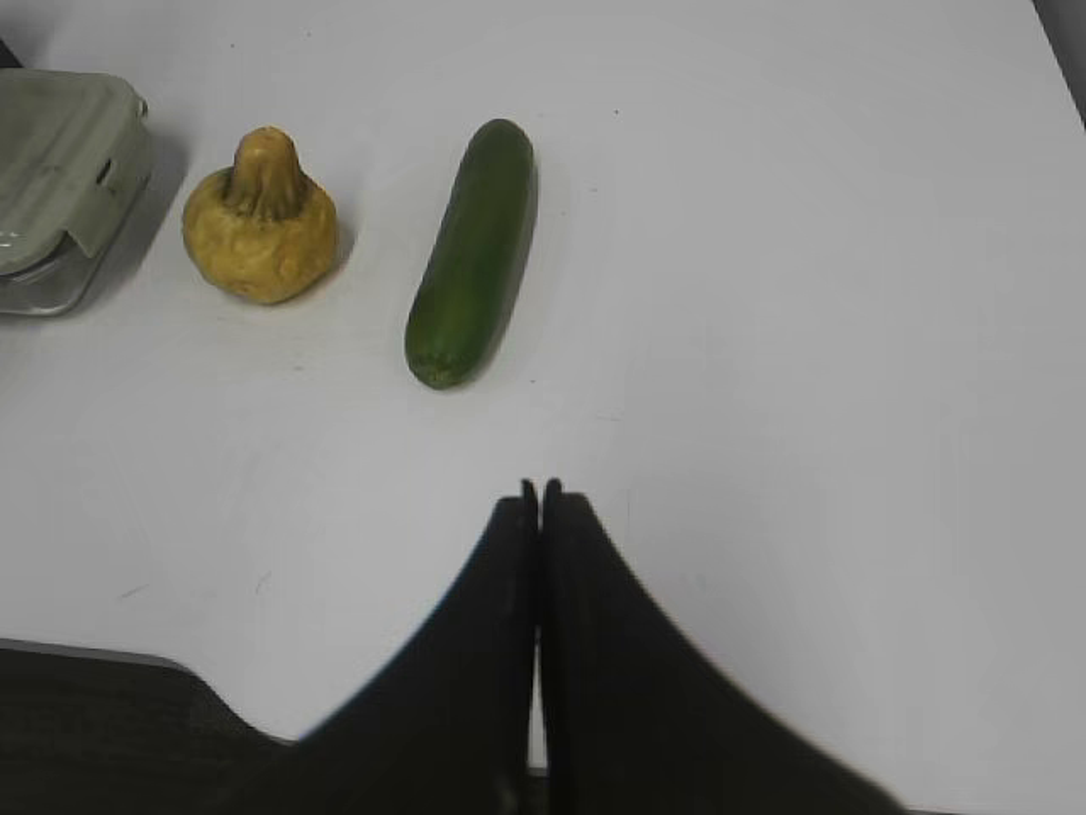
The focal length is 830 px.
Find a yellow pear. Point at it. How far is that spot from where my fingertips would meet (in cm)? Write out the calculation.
Where the fingertips would meet: pixel (538, 551), depth ≈ 12.1 cm
Yellow pear: pixel (258, 223), depth ≈ 38.9 cm
Forward = object depth − fingertip depth = 38.9 − 12.1 = 26.8 cm
Right of the fingertips ≈ -13.3 cm
Down from the fingertips ≈ -9.7 cm
Total distance = √(forward² + right² + down²) = √(26.8² + (-13.3)² + (-9.7)²) = 31.5 cm
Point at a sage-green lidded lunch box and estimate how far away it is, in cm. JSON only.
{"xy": [51, 162], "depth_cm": 40.2}
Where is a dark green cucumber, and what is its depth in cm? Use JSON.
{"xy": [472, 250], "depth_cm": 39.8}
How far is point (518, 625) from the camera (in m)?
0.085
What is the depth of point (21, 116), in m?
0.420
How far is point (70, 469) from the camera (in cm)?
37.6
